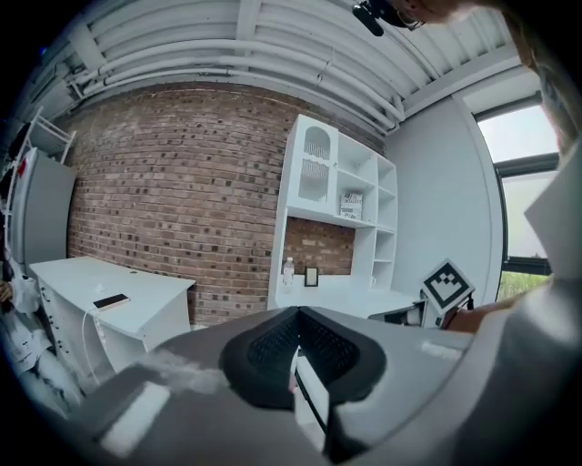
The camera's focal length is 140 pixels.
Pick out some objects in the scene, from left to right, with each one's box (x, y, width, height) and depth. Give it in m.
1. white metal rack: [268, 116, 146, 201]; 0.770 m
2. clear plastic bottle: [283, 258, 12, 35]; 0.795 m

